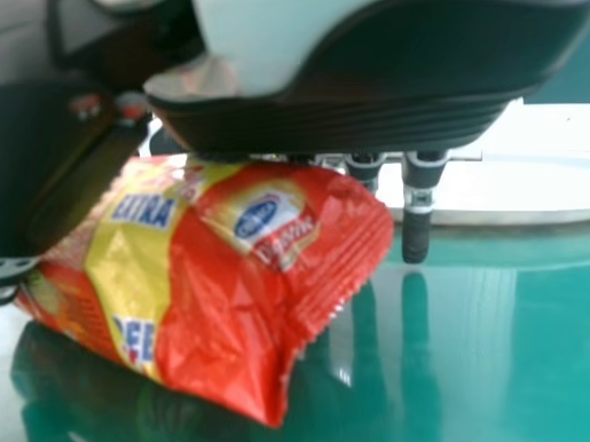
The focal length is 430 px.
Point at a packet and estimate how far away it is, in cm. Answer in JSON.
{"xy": [204, 270], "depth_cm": 8.5}
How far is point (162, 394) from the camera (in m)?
0.106
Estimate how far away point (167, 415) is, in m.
0.098
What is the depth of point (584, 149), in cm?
53.4
